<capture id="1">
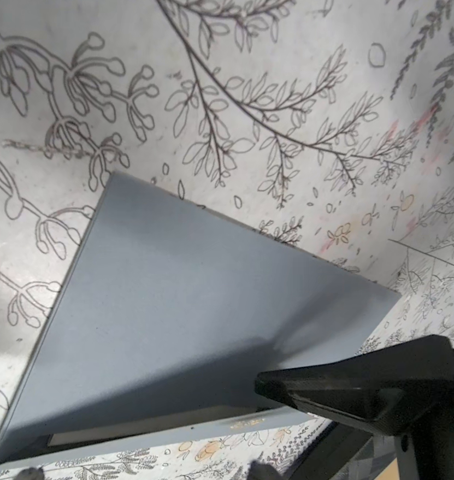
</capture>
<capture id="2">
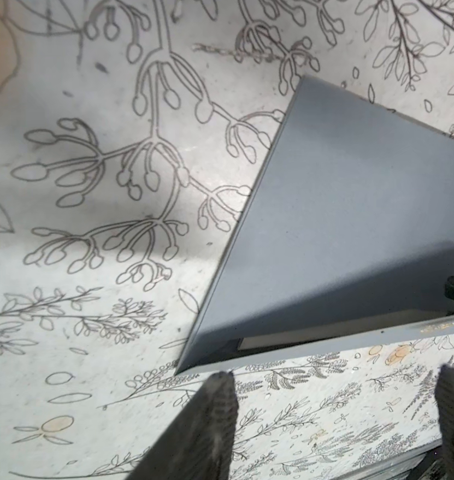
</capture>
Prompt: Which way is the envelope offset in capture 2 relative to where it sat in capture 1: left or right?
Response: right

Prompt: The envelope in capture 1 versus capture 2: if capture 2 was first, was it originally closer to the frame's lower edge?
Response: no

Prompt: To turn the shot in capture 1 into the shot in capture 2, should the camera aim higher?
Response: no

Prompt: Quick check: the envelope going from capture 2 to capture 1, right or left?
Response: left

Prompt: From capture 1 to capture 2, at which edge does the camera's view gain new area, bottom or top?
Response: bottom

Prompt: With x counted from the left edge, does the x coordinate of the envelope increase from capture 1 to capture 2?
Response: yes

